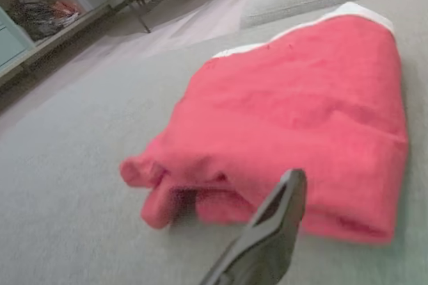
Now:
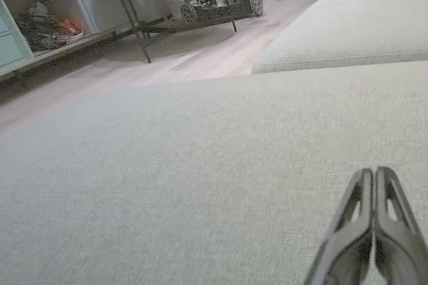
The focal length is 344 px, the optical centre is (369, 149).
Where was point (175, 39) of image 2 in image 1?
[170, 3]
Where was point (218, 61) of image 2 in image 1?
[216, 19]
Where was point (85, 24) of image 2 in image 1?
[77, 3]
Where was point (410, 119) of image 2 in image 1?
out of view
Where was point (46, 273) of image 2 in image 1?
out of view
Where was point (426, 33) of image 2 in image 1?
out of view
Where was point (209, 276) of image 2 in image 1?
out of view
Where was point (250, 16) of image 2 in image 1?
out of view
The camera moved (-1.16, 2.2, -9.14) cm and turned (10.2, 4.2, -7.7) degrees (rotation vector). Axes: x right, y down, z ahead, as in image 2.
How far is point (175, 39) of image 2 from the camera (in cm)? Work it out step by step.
Match in image 1: (170, 3)
Lens distortion: small
With the camera's turn undone = (170, 3) rotated by (-10.2, -4.2, 7.7) degrees = (166, 40)
Disparity in x = 166 − 175 = -9 px, too small to triangulate
Estimated depth ≈ 258.2 cm
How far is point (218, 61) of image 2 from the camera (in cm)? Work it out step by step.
Match in image 1: (216, 19)
Lens distortion: small
With the camera's turn undone = (216, 19) rotated by (-10.2, -4.2, 7.7) degrees = (209, 62)
Disparity in x = 209 − 218 = -9 px, too small to triangulate
Estimated depth ≈ 200.5 cm
